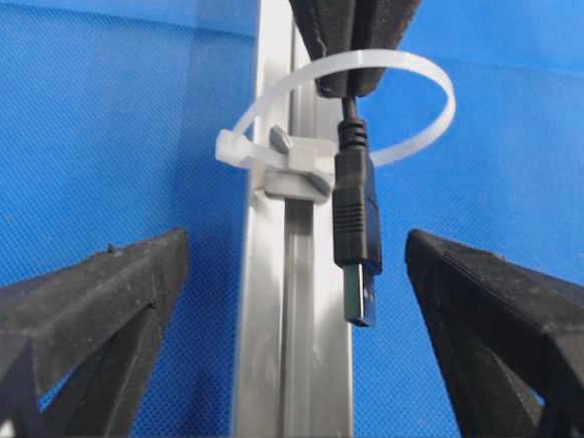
The surface at 282,35 sits 0.212 meters from the camera.
The surface at 173,397 is at a depth of 0.175 meters.
In this photo, of the surface at 225,366 and the surface at 482,318, the one closer to the camera is the surface at 482,318.
Of the surface at 579,16 and the surface at 26,217, the one nearer the lens is the surface at 26,217.
The camera is separated from the surface at 225,272 by 0.195 meters.
